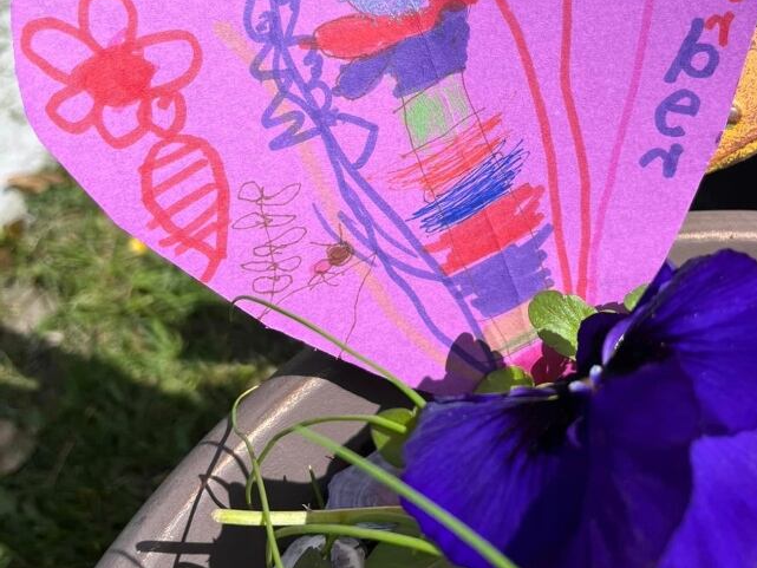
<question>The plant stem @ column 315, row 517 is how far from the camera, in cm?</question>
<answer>~28.3 cm</answer>
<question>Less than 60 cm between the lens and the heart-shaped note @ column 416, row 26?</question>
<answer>yes</answer>
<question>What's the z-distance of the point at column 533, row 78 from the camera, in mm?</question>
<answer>~300 mm</answer>
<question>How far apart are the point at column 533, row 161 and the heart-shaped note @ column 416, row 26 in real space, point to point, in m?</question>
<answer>~0.034 m</answer>
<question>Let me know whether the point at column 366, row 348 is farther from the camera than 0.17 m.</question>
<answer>yes</answer>
